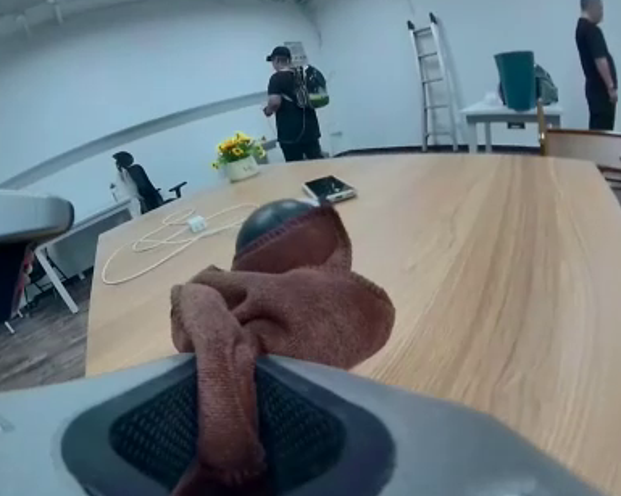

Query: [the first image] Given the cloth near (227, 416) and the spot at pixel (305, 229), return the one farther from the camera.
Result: spot at pixel (305, 229)
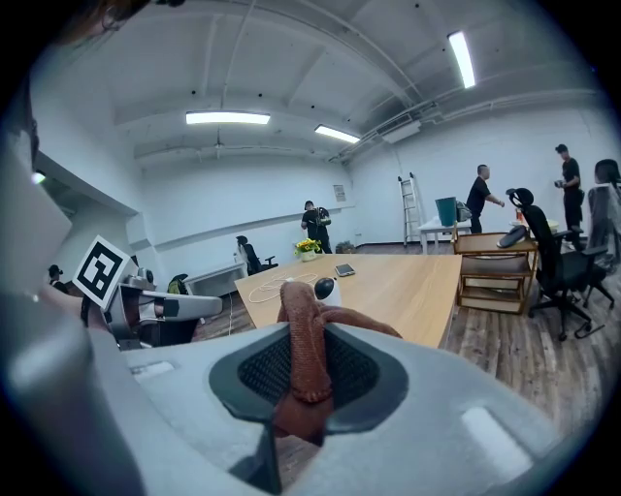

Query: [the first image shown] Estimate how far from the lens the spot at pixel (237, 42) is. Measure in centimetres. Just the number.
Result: 267.4
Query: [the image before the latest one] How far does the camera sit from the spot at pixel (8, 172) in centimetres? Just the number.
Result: 117.2
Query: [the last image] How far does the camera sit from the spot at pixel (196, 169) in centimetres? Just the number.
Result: 233.9
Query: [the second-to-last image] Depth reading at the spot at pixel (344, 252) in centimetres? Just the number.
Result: 13.6
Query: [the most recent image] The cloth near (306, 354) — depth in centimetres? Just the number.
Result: 7.9
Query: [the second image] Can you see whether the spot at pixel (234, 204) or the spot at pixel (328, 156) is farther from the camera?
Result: spot at pixel (328, 156)
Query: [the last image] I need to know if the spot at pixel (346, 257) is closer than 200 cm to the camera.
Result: Yes
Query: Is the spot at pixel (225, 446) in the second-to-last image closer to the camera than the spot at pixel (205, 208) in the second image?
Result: Yes
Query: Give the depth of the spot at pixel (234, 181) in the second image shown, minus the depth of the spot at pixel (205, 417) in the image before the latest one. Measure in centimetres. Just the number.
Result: 271.3
